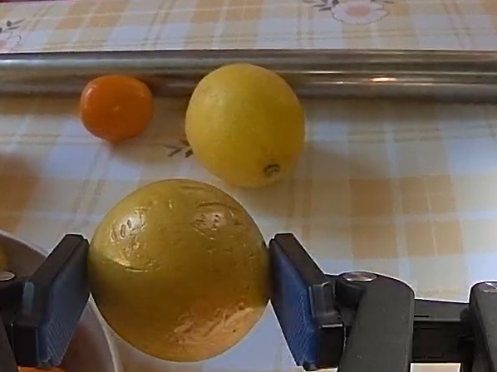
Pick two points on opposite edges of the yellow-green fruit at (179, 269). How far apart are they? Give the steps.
Physical size ≈ 3.9 cm
Edge pixels: (106, 321), (252, 219)
Apparent size = √((252 − 106)² + (321 − 219)²) = 178 px
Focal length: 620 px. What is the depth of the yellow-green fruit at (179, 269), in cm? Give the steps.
Distance from the camera = focal length × physical size ÷ apparent size = 620 × 3.9 ÷ 178 = 13.6 cm
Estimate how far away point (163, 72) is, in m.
0.347
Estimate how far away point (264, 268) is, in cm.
13.1
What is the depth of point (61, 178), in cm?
32.5
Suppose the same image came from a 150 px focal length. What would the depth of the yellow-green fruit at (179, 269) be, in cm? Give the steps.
Distance from the camera = focal length × physical size ÷ apparent size = 150 × 3.9 ÷ 178 = 3.3 cm
